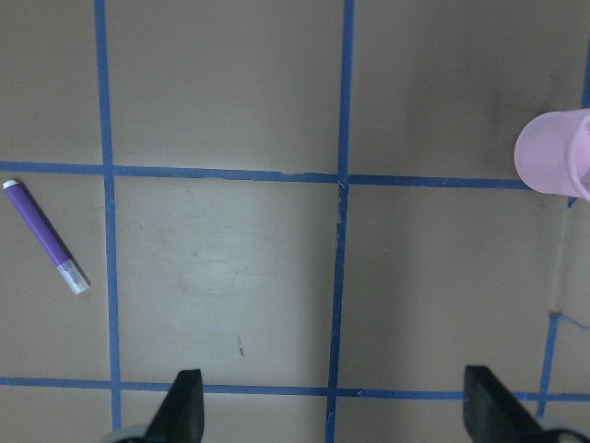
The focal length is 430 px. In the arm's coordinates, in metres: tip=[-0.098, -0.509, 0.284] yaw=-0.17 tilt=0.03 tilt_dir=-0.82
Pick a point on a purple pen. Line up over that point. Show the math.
Purple pen: pixel (29, 212)
Where the gripper would land: (304, 240)
Gap right in the image ≈ -0.279 m
Gap up in the image ≈ 0.037 m
Image right, in the arm's axes = (cos(yaw), sin(yaw)) = (cos(-0.17), sin(-0.17)) = (0.986, -0.169)
Image up, in the arm's axes = (-sin(yaw), cos(yaw)) = (0.169, 0.986)
Move = gap right × image right + gap up × image up = -0.279 × (0.986, -0.169) + 0.037 × (0.169, 0.986) = (-0.269, 0.084) m
Target = tip + move = (-0.098, -0.509) + (-0.269, 0.084) = (-0.367, -0.425) m
Length of the move = √((-0.269)² + 0.084²) = 0.282 m
Lined up before the move (within 0.02 m)? 0.282 ≥ 0.02, so no
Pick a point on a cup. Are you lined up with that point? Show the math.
Cup: pixel (551, 151)
Where the gripper would land: (304, 240)
Gap right in the image ≈ 0.214 m
Gap up in the image ≈ 0.085 m
Image right, in the arm's axes = (cos(yaw), sin(yaw)) = (cos(-0.17), sin(-0.17)) = (0.986, -0.169)
Image up, in the arm's axes = (-sin(yaw), cos(yaw)) = (0.169, 0.986)
Move = gap right × image right + gap up × image up = 0.214 × (0.986, -0.169) + 0.085 × (0.169, 0.986) = (0.225, 0.048) m
Target = tip + move = (-0.098, -0.509) + (0.225, 0.048) = (0.127, -0.461) m
Length of the move = √(0.225² + 0.048²) = 0.230 m
Lined up (within 0.02 m)? 0.230 ≥ 0.02, so no
